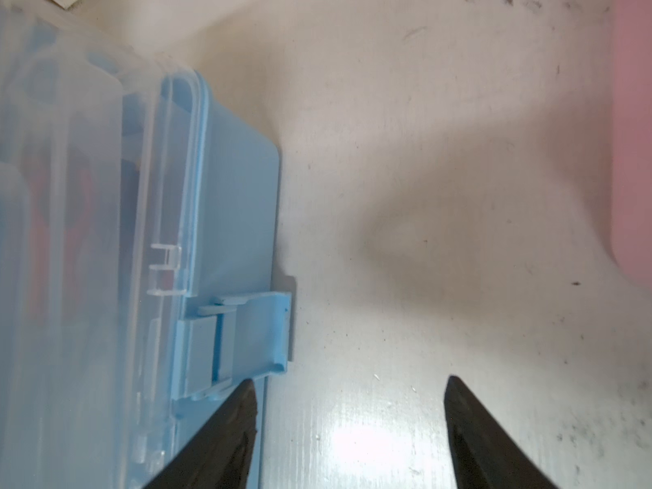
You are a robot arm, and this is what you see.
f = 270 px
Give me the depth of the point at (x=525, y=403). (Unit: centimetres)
12.3 centimeters
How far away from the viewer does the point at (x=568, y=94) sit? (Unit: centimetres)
12.5 centimeters
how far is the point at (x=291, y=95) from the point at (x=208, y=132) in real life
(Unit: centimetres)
9.2 centimeters
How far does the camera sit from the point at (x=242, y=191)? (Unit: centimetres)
16.8 centimeters
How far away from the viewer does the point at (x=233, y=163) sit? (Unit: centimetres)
16.1 centimeters
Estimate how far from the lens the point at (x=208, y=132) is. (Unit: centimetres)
13.1 centimeters
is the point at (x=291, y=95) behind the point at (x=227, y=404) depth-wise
yes
